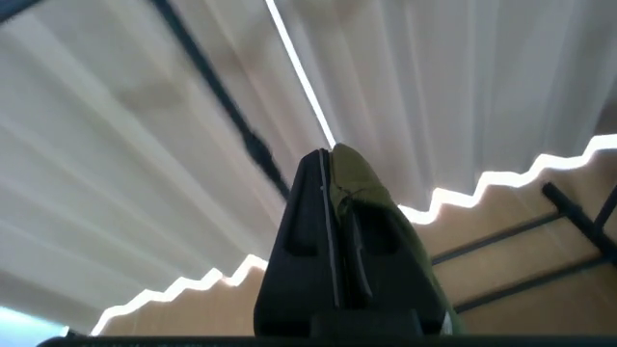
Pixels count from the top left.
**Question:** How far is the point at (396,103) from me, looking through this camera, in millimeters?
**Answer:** 820 millimeters

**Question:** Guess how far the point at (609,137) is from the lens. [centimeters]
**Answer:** 105.2 centimeters

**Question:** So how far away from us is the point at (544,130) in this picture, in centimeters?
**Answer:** 98.2 centimeters

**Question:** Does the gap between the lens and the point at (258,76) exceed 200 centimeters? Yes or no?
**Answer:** No

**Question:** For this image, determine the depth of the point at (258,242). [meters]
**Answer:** 1.215 meters

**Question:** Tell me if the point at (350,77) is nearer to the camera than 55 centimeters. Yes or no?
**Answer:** No

